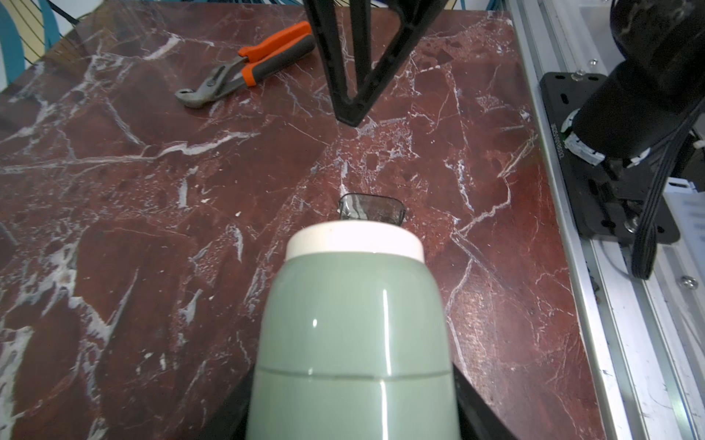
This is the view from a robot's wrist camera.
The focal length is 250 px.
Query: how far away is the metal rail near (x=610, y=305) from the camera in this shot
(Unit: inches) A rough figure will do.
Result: 8 in from the camera.
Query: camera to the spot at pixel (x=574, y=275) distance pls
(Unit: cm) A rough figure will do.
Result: The spot at pixel (x=574, y=275) sits about 20 cm away.
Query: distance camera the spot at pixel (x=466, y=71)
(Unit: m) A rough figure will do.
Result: Its depth is about 0.32 m.
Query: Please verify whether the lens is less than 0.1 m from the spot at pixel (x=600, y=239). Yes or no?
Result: no
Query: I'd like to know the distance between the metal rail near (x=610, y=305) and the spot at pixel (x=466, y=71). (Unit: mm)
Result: Estimated: 279 mm.
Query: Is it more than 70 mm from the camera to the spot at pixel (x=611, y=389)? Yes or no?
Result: yes
